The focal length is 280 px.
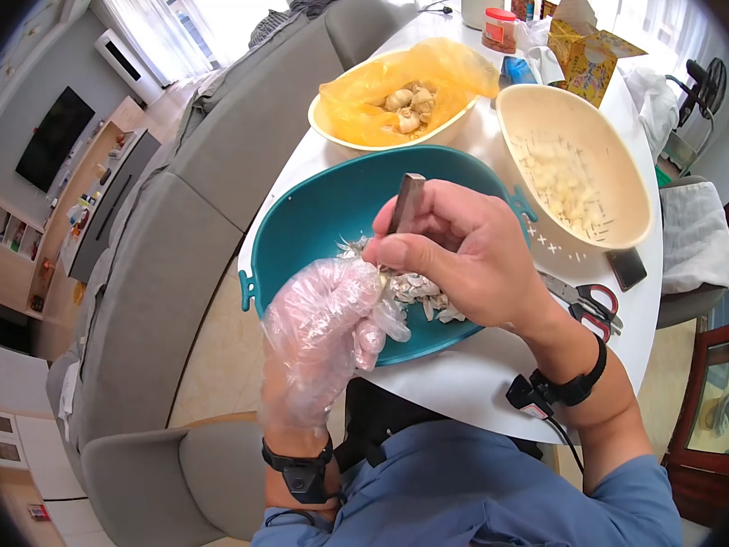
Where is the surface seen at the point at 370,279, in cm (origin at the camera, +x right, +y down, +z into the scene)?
(0.4, 0.4, 18.7)

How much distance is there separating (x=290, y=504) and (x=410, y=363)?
0.808ft

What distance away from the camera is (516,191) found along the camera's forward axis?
283 millimetres

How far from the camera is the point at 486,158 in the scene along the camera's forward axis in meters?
0.427

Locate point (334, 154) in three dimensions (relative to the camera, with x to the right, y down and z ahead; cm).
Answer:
(-5.6, -22.2, 49.2)

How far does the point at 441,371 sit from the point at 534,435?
168mm

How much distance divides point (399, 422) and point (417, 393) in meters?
0.224

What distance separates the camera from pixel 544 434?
0.275m

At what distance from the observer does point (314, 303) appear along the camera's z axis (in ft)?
0.647

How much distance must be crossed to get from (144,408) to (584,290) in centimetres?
168.6

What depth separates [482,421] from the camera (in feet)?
1.006

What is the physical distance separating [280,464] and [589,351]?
319 mm

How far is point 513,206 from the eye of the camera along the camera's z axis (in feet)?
0.901

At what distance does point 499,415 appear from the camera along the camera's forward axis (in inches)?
11.92

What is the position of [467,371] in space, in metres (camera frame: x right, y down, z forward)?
(0.132, 0.124, 0.327)

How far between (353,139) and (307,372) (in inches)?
12.64

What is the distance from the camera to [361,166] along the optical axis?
0.343 m

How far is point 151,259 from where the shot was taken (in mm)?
874
